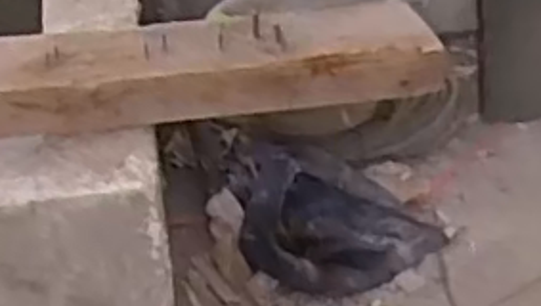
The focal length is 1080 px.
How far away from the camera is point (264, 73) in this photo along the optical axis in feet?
3.26

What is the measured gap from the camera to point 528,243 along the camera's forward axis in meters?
1.32

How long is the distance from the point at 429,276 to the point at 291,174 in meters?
0.20

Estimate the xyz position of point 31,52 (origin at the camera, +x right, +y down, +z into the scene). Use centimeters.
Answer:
(-22.6, -9.5, 101.0)

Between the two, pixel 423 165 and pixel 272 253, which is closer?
pixel 272 253

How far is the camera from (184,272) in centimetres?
128.4

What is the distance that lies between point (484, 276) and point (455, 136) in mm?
296

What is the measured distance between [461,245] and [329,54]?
40.7 cm

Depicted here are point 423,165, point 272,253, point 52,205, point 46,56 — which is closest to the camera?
point 52,205

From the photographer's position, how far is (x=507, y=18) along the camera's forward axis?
1.53m

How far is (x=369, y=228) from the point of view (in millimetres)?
1291

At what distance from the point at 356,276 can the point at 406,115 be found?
295mm

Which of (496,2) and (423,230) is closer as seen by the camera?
(423,230)

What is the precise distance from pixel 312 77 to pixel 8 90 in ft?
0.92

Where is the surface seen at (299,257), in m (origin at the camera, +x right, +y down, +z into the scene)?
(0.032, 0.116, 1.203)

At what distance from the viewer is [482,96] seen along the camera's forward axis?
1.55 metres

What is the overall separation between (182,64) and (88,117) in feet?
0.33

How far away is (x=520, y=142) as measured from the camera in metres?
1.49

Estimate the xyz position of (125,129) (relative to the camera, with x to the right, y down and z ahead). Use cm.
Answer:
(-13.7, -2.3, 100.9)

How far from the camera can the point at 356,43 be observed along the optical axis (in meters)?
1.01

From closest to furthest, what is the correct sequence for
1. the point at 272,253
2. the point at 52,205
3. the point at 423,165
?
1. the point at 52,205
2. the point at 272,253
3. the point at 423,165

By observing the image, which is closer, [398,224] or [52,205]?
[52,205]

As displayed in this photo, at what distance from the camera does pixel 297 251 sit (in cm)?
125.0
